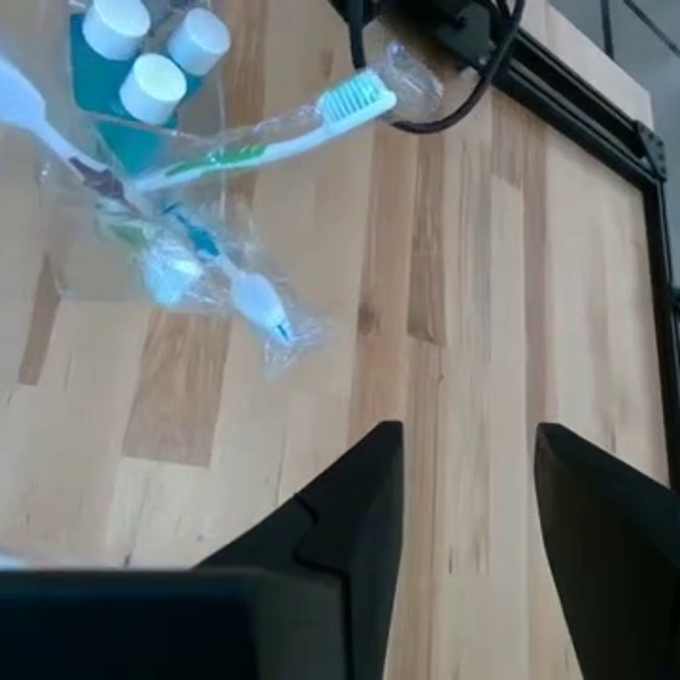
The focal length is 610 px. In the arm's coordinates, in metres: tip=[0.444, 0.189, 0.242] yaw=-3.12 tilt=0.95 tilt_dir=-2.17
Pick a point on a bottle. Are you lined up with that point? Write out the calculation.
Bottle: pixel (199, 40)
Spot straight below the gripper: (105, 524)
Gap right in the picture ≈ -0.021 m (measured parallel to the ground, though from here the point appears right of the landing spot)
Gap up in the picture ≈ 0.204 m
Picture right, in the arm's axes = (cos(yaw), sin(yaw)) = (cos(-3.12), sin(-3.12)) = (-1.000, -0.022)
Picture up, in the arm's axes = (-sin(yaw), cos(yaw)) = (0.022, -1.000)
Move = gap right · picture right + gap up · picture up = -0.021 · (-1.000, -0.022) + 0.204 · (0.022, -1.000) = (0.025, -0.204) m
Target = tip + move = (0.444, 0.189) + (0.025, -0.204) = (0.469, -0.015) m
Distance to move = √(0.025² + (-0.204)²) = 0.206 m
Lined up (within 0.02 m)? 0.206 ≥ 0.02, so no
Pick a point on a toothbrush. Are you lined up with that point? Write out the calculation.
Toothbrush: pixel (359, 101)
Spot straight below the gripper: (105, 524)
Gap right in the picture ≈ 0.020 m
Gap up in the picture ≈ 0.141 m
Picture right, in the arm's axes = (cos(yaw), sin(yaw)) = (cos(-3.12), sin(-3.12)) = (-1.000, -0.022)
Picture up, in the arm's axes = (-sin(yaw), cos(yaw)) = (0.022, -1.000)
Move = gap right · picture right + gap up · picture up = 0.020 · (-1.000, -0.022) + 0.141 · (0.022, -1.000) = (-0.017, -0.141) m
Target = tip + move = (0.444, 0.189) + (-0.017, -0.141) = (0.427, 0.048) m
Distance to move = √((-0.017)² + (-0.141)²) = 0.142 m
Lined up (within 0.02 m)? 0.142 ≥ 0.02, so no
